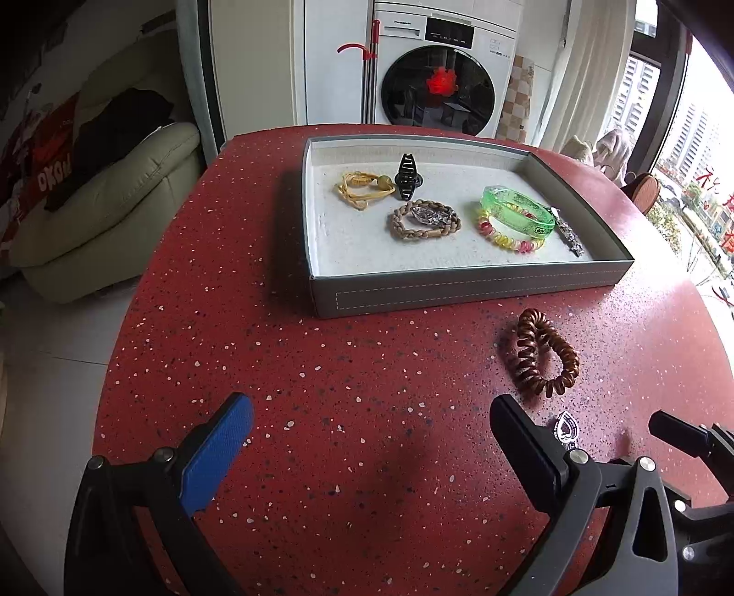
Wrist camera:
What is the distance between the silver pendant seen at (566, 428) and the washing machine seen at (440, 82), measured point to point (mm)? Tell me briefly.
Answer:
They're about 1246 mm apart.
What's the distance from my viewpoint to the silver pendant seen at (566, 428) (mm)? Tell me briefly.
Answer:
The silver pendant seen at (566, 428) sits about 125 mm away.
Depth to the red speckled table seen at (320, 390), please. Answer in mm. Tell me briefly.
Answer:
Close to 144 mm.
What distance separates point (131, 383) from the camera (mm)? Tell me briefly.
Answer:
134 mm from the camera.
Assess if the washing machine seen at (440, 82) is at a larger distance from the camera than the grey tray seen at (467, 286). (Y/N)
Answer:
Y
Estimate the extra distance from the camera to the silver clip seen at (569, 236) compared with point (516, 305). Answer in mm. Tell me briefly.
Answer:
41 mm farther.
